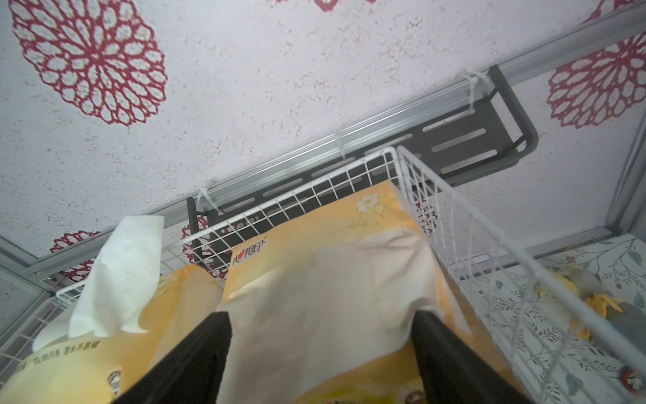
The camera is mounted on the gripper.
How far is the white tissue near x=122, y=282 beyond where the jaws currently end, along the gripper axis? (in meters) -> 0.044 m
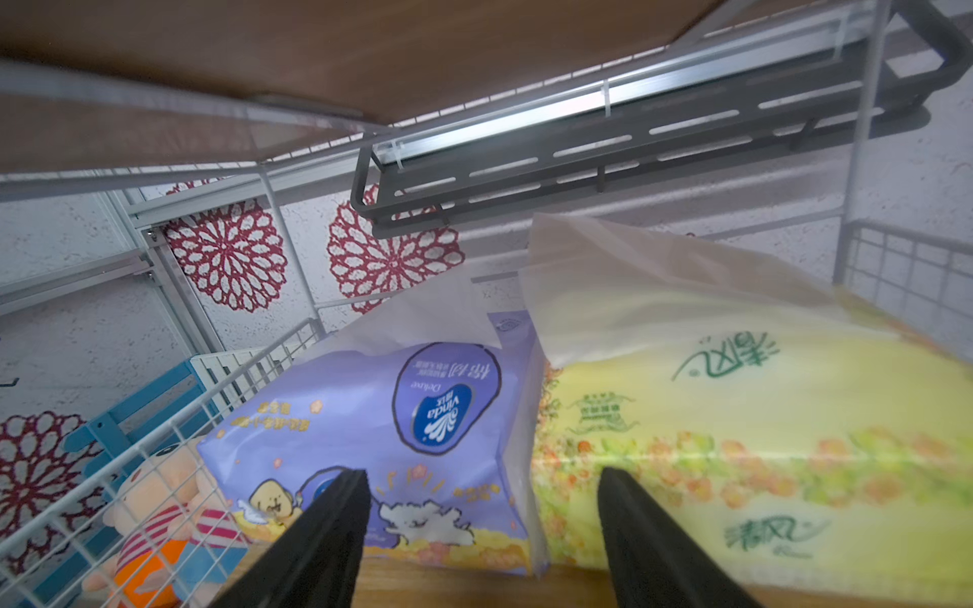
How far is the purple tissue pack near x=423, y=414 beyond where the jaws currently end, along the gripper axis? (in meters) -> 0.031 m
